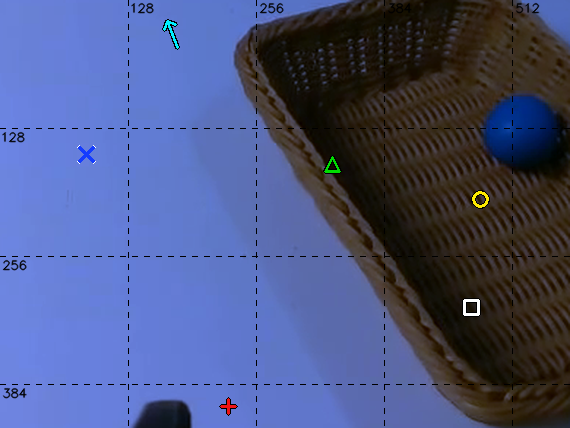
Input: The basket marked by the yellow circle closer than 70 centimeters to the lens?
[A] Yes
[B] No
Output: [A]
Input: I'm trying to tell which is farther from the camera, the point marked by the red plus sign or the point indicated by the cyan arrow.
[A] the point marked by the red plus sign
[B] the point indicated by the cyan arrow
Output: [B]
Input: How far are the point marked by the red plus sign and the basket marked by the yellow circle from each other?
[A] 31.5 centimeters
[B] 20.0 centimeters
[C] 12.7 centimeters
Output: [B]
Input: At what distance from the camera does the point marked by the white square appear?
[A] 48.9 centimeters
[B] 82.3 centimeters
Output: [A]
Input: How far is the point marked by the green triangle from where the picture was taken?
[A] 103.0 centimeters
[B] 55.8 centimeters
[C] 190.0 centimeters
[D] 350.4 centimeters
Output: [B]
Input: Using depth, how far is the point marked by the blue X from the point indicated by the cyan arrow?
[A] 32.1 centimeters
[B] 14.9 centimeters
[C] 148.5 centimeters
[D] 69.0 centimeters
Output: [B]
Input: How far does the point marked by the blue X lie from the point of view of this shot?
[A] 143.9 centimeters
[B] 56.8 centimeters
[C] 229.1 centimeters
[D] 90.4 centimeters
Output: [B]
